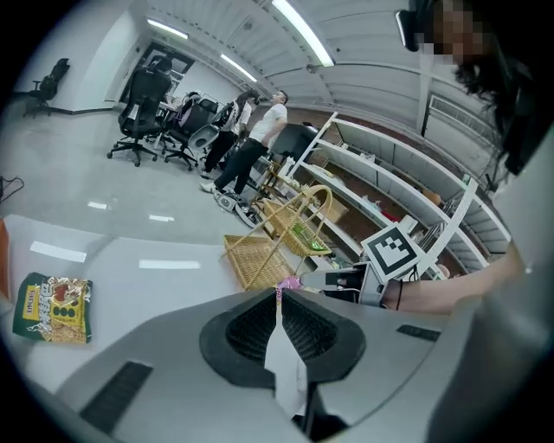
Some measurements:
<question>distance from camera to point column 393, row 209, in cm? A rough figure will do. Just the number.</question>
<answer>148</answer>
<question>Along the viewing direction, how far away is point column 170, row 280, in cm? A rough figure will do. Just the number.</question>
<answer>23</answer>
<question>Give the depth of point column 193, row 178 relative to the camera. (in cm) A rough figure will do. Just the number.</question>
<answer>157</answer>
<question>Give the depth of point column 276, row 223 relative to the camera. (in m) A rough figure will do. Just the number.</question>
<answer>0.31</answer>
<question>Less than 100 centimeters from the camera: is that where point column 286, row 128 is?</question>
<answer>No</answer>
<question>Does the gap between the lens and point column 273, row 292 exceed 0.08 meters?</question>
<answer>Yes</answer>
